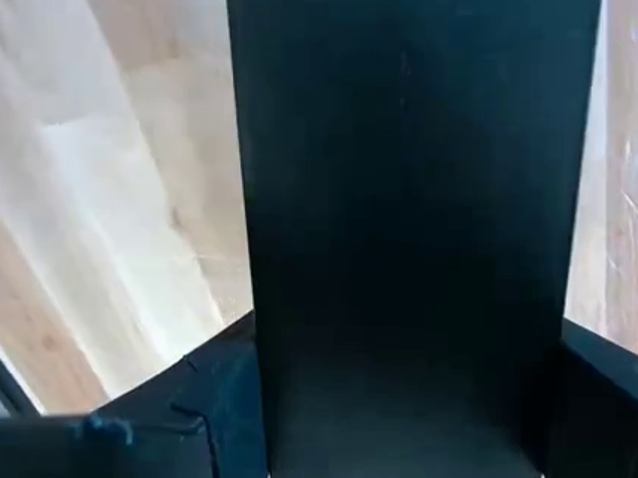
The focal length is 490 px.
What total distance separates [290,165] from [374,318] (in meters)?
0.03

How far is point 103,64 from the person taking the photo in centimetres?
19.2

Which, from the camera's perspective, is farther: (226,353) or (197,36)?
(197,36)

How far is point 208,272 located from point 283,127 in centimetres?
17.3

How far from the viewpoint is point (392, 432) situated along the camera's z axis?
0.262ft

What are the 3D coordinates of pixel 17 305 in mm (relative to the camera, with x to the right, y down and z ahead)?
(-155, 34, 260)

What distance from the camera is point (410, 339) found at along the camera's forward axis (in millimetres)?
74

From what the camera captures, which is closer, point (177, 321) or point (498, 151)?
point (498, 151)

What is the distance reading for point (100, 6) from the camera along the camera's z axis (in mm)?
181

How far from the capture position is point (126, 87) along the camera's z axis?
0.19 metres

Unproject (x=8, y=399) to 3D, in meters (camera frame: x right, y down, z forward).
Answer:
(-0.183, 0.095, 0.297)

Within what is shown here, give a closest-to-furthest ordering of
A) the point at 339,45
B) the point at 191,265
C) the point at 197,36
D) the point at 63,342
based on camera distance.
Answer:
the point at 339,45, the point at 197,36, the point at 191,265, the point at 63,342

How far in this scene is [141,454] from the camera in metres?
0.04

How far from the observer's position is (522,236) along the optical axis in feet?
0.22

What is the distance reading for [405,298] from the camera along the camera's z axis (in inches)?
2.85

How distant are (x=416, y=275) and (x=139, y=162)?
0.17 m

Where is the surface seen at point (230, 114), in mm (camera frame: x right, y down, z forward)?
(-34, -49, 192)

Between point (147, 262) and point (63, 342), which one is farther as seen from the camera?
point (63, 342)

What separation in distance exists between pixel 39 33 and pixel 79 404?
0.20 meters

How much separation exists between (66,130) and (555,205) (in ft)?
0.66

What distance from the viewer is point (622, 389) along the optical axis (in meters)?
0.06

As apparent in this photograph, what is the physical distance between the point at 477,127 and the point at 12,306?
0.890ft

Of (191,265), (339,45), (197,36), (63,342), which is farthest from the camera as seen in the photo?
(63,342)
